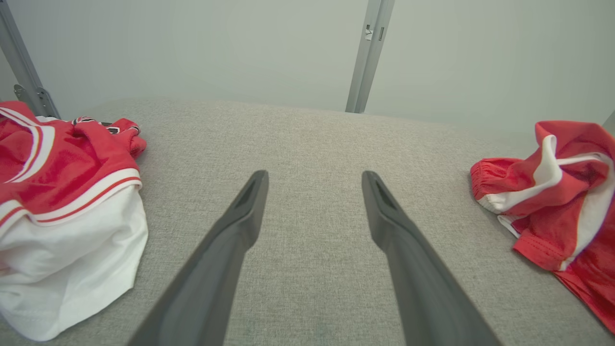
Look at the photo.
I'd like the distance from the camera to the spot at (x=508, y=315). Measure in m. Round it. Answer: 0.18 m
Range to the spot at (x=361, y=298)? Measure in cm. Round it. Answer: 18 cm
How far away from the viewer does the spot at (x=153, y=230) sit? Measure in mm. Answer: 199 mm
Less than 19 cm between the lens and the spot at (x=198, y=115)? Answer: no
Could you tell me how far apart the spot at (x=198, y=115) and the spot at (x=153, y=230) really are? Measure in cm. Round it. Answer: 23 cm
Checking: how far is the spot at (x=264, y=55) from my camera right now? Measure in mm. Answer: 677 mm
